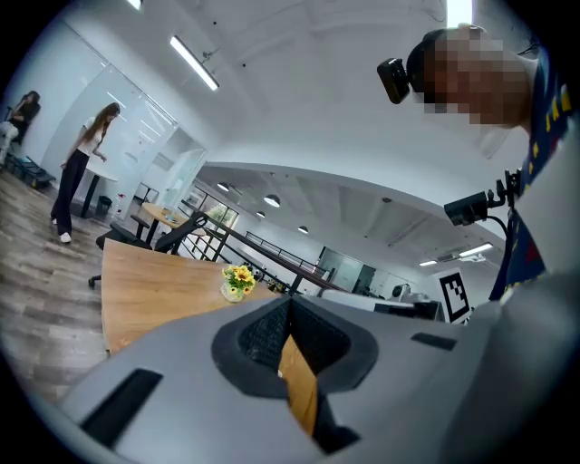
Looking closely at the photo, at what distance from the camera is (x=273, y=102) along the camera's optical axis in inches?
82.32

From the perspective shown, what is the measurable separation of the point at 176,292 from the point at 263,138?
275.1 centimetres

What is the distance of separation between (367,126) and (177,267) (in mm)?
2595

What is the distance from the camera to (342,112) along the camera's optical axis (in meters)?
1.72

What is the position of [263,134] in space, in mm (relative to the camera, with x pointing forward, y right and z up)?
(2351, -519, 1870)

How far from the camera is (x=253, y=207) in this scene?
17.152 feet

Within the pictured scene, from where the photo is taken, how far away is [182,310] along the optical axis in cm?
36.3

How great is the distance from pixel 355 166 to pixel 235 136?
289.7cm

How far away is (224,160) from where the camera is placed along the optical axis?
2.56m

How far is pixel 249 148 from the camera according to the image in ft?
7.76

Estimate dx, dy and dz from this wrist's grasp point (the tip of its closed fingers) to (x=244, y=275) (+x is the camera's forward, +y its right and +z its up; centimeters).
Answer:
(53.1, -23.3, -17.7)

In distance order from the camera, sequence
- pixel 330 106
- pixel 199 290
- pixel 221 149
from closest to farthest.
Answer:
1. pixel 199 290
2. pixel 330 106
3. pixel 221 149

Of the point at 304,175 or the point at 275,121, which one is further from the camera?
the point at 275,121

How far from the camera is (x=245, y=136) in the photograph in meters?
2.60

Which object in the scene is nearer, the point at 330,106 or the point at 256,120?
the point at 330,106

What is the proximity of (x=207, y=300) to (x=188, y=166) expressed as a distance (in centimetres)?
363.6

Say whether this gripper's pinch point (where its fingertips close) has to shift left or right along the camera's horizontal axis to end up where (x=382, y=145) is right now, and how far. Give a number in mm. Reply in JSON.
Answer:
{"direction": "right", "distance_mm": 1205}

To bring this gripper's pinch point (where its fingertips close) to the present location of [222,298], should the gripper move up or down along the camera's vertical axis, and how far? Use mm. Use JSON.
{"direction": "down", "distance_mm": 282}

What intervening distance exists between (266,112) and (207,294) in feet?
10.89

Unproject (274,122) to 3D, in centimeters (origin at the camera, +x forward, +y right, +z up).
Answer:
(234.4, -31.4, 215.9)

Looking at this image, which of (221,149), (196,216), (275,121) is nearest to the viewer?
(196,216)

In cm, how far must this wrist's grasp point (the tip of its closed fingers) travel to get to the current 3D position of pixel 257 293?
86.2

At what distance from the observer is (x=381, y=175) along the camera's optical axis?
4.301ft

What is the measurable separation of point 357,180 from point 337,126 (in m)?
1.08

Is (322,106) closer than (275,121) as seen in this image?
Yes

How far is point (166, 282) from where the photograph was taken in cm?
43.6

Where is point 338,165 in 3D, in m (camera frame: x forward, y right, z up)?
(1.533, 0.596, 0.787)
